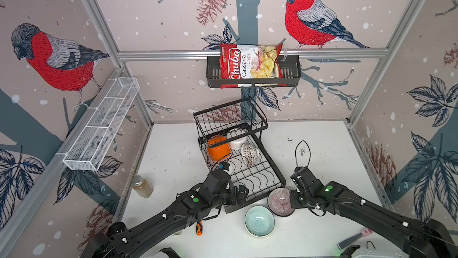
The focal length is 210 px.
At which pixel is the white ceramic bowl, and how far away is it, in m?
(238, 143), 1.049 m
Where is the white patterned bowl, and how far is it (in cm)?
(250, 154), 95.2 cm
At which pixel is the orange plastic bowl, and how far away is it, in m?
(218, 148), 0.993 m
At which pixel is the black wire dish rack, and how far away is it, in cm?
(229, 139), 82.5 cm
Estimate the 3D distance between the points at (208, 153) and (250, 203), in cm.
31.8
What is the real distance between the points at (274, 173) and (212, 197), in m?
0.451
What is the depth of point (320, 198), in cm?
59.9
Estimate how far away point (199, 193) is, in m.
0.631
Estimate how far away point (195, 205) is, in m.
0.562
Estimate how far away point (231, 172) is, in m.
0.763
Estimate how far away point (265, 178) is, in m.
0.971
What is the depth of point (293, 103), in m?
1.198
